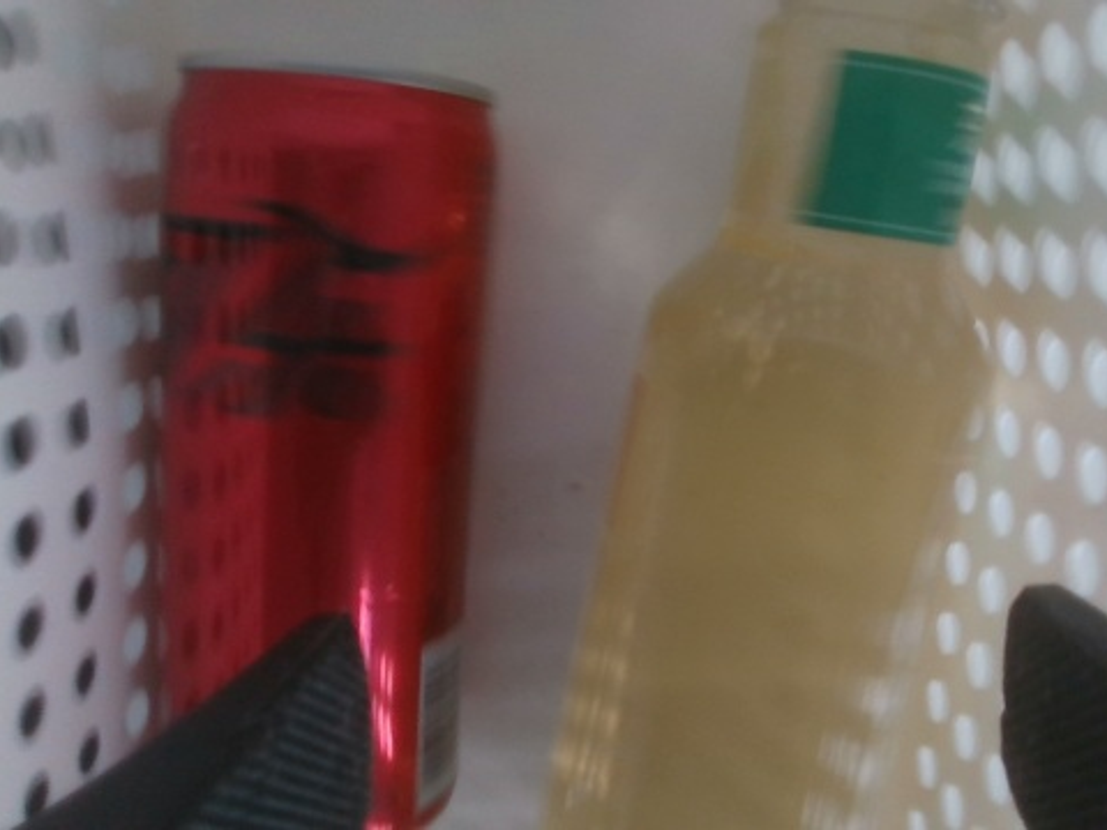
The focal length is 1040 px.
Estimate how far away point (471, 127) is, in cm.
19.4
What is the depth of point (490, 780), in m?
0.245
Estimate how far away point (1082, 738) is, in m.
0.101
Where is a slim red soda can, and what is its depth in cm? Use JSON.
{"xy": [328, 160], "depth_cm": 17.7}
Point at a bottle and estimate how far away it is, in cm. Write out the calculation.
Location: (810, 383)
Endpoints: (636, 390), (955, 451)
Size in pixels = √((955 − 636)² + (451 − 390)²) = 325 px
Physical size ≈ 6.1 cm
Depth = focal length × physical size / size in pixels = 1040 × 6.1 / 325 = 19.5 cm
